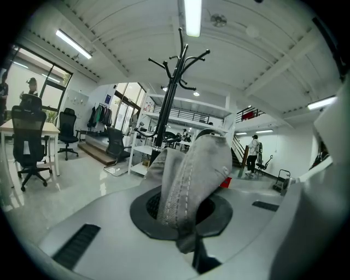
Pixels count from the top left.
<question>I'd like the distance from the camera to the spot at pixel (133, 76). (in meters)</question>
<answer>2.24 meters</answer>
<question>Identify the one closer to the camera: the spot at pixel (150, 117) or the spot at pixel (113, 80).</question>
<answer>The spot at pixel (150, 117)</answer>
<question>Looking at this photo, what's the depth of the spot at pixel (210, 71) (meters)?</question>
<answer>1.67 meters</answer>
